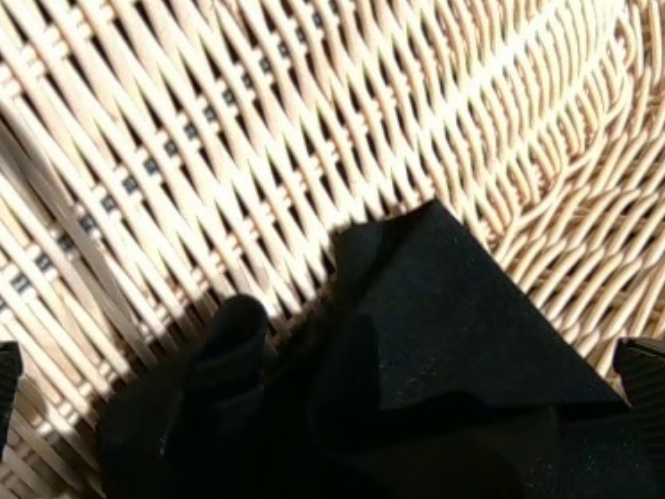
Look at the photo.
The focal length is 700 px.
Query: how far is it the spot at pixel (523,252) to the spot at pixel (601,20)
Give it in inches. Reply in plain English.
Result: My estimate is 2.9 inches.
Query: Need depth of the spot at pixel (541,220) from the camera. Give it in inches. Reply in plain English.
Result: It's roughly 8.1 inches from the lens.
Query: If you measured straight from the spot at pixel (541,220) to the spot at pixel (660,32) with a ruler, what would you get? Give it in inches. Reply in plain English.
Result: It's about 2.6 inches.
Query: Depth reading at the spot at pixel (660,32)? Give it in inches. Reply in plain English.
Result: Roughly 8.6 inches.
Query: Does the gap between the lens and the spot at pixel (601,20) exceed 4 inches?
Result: yes
